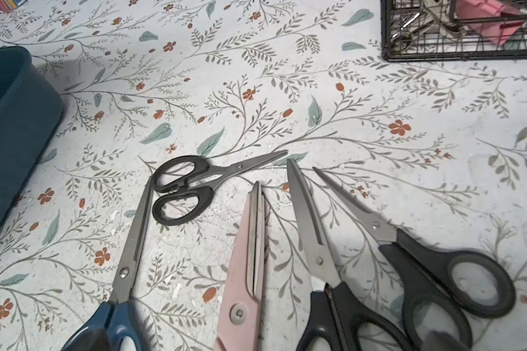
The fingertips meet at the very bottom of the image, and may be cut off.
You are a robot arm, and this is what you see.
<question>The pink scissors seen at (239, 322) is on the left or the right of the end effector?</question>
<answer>left</answer>
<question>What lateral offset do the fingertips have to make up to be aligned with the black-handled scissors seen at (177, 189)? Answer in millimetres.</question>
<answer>81 millimetres left</answer>
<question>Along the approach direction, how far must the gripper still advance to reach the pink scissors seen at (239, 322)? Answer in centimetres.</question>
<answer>approx. 8.3 centimetres</answer>
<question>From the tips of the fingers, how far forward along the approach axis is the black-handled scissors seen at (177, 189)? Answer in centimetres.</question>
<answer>approx. 18.1 centimetres</answer>
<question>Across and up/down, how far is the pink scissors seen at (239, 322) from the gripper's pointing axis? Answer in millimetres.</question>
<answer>20 millimetres left and 93 millimetres down</answer>
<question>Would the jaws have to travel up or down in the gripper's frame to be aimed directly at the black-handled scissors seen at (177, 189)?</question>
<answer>down</answer>
